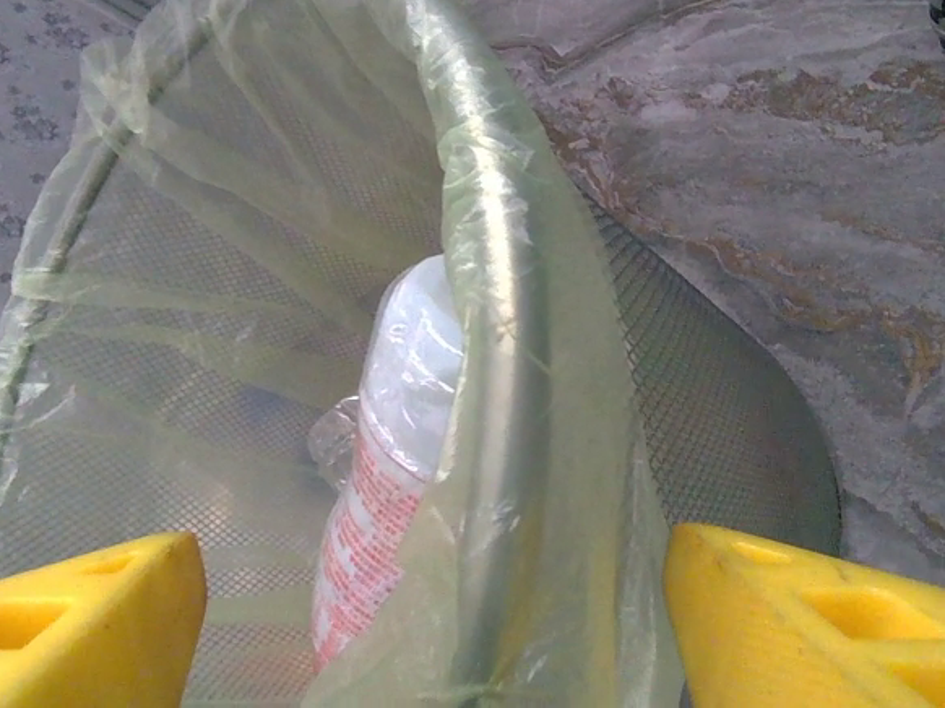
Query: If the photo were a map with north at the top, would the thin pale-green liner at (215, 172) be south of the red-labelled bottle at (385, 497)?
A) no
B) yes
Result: A) no
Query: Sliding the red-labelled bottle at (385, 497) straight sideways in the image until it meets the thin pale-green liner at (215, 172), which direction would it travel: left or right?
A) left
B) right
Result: A) left
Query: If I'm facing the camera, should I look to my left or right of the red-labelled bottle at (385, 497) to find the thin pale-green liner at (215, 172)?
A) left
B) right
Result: B) right
